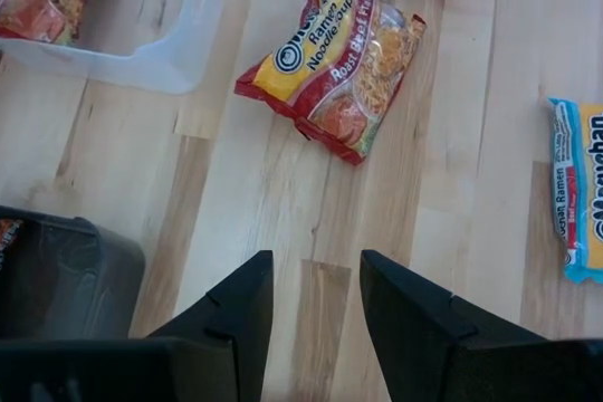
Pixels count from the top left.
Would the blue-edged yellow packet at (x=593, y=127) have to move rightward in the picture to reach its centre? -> no
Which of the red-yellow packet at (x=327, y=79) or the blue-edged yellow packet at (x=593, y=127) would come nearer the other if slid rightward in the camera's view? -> the red-yellow packet
